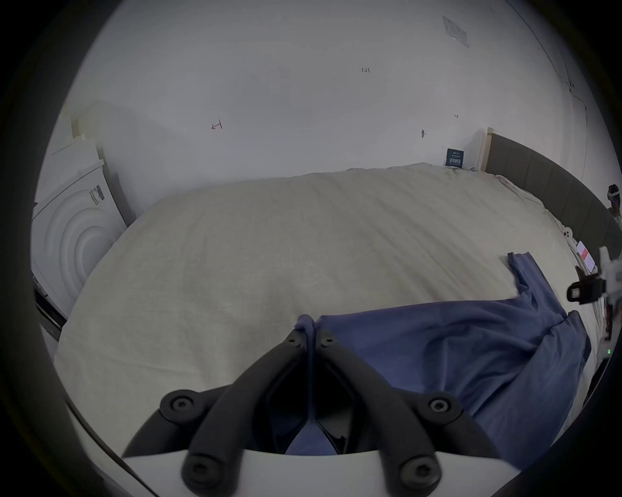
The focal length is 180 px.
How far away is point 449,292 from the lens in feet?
0.752

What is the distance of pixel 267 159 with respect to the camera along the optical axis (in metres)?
0.704

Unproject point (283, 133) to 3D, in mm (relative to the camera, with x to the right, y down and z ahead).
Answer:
(-112, -471, 648)

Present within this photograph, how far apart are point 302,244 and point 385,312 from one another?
0.206 meters

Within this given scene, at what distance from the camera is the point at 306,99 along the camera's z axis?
1.873ft

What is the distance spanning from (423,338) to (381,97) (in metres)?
0.898

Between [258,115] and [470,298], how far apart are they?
0.845 m

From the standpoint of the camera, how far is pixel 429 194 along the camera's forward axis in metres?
0.495

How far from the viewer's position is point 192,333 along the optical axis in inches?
7.93

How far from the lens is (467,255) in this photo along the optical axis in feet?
0.930

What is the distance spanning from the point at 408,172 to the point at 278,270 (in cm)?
70.5

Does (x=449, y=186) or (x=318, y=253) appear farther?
(x=449, y=186)

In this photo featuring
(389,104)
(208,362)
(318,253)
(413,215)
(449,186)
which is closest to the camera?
(208,362)

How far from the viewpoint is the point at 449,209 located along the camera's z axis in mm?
421

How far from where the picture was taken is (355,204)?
0.456 metres

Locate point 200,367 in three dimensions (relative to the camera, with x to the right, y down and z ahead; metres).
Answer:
(-0.135, 0.144, 0.167)

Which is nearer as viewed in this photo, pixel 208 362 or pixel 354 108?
pixel 208 362

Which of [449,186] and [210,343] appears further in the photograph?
[449,186]

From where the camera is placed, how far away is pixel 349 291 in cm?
25.1

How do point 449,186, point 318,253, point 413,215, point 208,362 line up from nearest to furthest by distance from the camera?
point 208,362 < point 318,253 < point 413,215 < point 449,186

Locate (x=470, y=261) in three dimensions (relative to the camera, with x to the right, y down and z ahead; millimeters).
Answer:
(309, 24, 271)

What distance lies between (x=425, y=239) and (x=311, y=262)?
0.237m

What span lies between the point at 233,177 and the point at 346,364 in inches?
32.54
